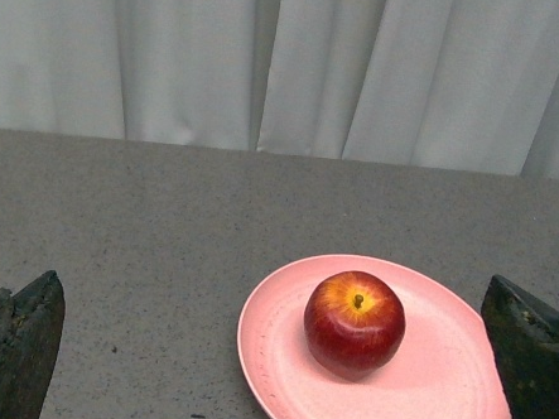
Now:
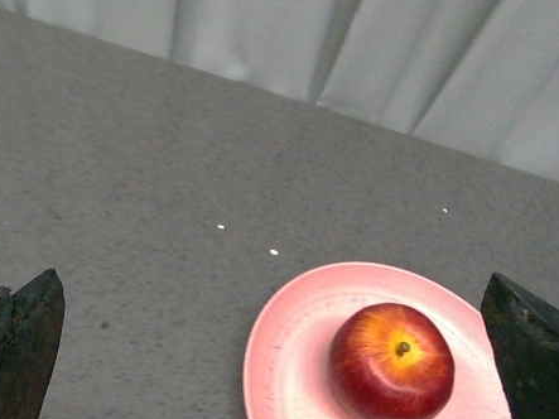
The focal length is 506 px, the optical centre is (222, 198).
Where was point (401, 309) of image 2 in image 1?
[352, 273]
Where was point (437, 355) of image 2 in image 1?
[385, 299]
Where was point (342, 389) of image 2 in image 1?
[319, 345]
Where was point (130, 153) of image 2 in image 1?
[107, 216]
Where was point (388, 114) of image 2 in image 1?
[318, 145]
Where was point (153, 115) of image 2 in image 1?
[120, 184]
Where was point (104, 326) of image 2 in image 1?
[114, 350]
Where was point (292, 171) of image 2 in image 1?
[247, 204]
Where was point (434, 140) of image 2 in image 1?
[361, 159]
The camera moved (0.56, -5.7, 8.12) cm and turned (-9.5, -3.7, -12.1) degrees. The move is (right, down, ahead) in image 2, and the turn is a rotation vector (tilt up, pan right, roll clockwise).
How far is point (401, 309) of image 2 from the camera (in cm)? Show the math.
Same point in image 1: (352, 273)
Lens distortion: small
With the camera's turn undone = (352, 273) rotated by (9.5, 3.7, 12.1) degrees = (375, 219)
Shift in y = 219 - 309 = -90 px
Pixels from centre = 219 - 198 = 21 px
Depth = (focal length * move down - pixels from centre * move ahead) / shift = (506 * (-5.7) - 21 * 8.12) / (-90) = (-2884.2 - 170.52) / (-90) = -3054.72 / (-90) = 33.9 cm
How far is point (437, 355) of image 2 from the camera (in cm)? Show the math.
Same point in image 1: (385, 299)
Lens distortion: small
With the camera's turn undone = (385, 299) rotated by (9.5, 3.7, 12.1) degrees = (401, 251)
Shift in y = 251 - 355 = -104 px
Pixels from centre = 251 - 198 = 53 px
Depth = (focal length * move down - pixels from centre * move ahead) / shift = (506 * (-5.7) - 53 * 8.12) / (-104) = (-2884.2 - 430.36) / (-104) = -3314.56 / (-104) = 31.9 cm
